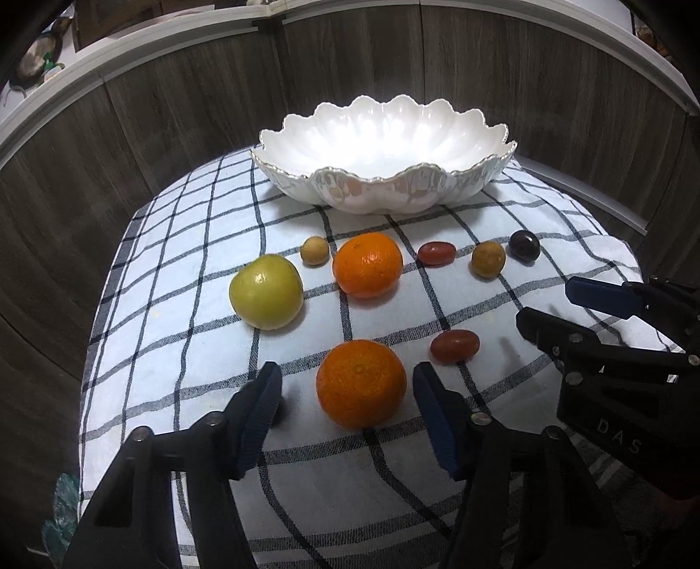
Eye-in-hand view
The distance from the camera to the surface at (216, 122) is 456 millimeters.
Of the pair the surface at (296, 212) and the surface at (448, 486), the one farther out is the surface at (296, 212).
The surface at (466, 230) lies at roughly 219 millimeters from the camera.
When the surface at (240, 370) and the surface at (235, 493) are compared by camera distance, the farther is the surface at (240, 370).
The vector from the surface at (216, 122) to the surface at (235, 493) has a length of 648 millimeters.
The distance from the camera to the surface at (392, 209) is 208 millimeters.
